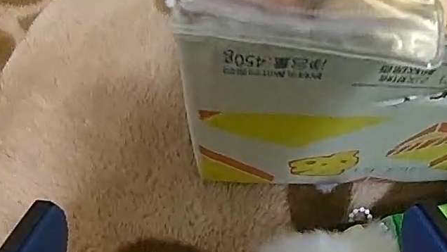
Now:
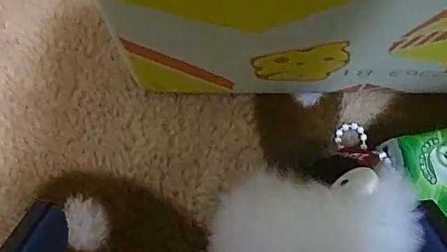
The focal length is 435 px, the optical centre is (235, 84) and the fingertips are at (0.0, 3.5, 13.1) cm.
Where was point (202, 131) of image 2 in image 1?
[247, 211]
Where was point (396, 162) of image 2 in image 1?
[390, 230]
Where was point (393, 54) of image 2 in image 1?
[389, 157]
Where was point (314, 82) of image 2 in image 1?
[332, 176]
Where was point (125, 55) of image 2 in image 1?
[198, 156]
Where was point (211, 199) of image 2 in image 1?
out of view
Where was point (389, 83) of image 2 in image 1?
[387, 176]
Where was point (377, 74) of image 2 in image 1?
[378, 170]
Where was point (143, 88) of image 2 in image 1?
[202, 178]
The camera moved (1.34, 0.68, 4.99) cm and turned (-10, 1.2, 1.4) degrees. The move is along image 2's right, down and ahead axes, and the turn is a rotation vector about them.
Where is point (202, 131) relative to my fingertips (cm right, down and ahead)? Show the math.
In image 1: (247, 211)
Lens distortion: small
Corrected for the turn = (247, 211) rotated by (10, -1.2, -1.4) degrees = (240, 132)
Disparity in x = 240 - 202 = 38 px
Pixels from centre = 240 - 235 = 5 px
Depth = (focal length * move right - pixels from centre * move ahead) / disparity = (435 * 1.34 - 5 * 4.99) / 38 = (582.9 - 24.95) / 38 = 557.95 / 38 = 14.7 cm
Right of the camera = (x - centre x) * depth / focal length = (202 - 235) * 14.7 / 435 = -1.1 cm
Down from the camera = (y - centre y) * depth / focal length = (131 - 84) * 14.7 / 435 = 1.6 cm
From the fingertips = (right, down, depth) - fingertips = (-1.1, 1.6, 14.7) - (0.0, 3.5, 13.1) = (-1.1, -1.9, 1.6) cm
Between the fingers? no
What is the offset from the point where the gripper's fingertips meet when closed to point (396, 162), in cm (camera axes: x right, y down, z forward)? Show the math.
In image 1: (390, 230)
Lens distortion: too large to triangulate
Depth by eye: about 12.2 cm
Right of the camera: about 4.8 cm
Down from the camera: about 2.3 cm
From the fingertips = (right, down, depth) - fingertips = (4.8, 2.3, 12.2) - (0.0, 3.5, 13.1) = (4.8, -1.2, -0.9) cm
Between the fingers? maybe
